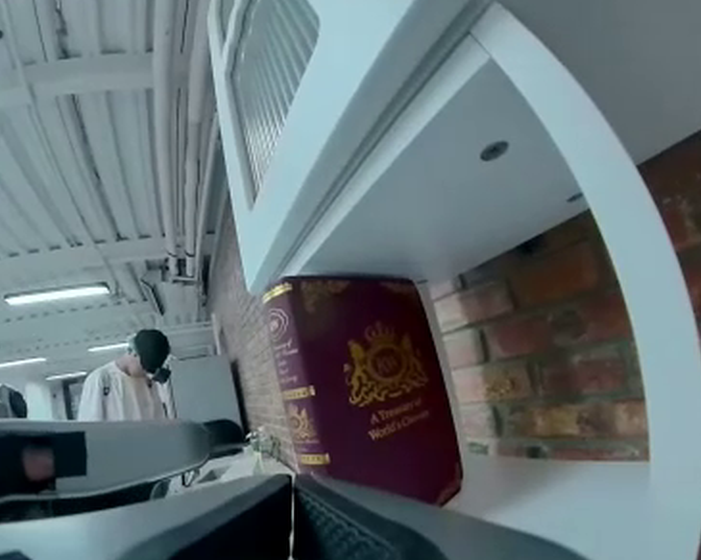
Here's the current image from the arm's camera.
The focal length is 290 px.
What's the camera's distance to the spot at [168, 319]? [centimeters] approximately 305.9 cm
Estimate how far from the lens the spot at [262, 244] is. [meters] approximately 0.245 m
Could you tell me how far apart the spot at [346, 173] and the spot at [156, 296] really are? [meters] approximately 3.533 m
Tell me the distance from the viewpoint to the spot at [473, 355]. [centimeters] approximately 43.7 cm
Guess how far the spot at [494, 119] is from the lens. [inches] approximately 4.6 in
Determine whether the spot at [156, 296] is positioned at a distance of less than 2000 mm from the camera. no
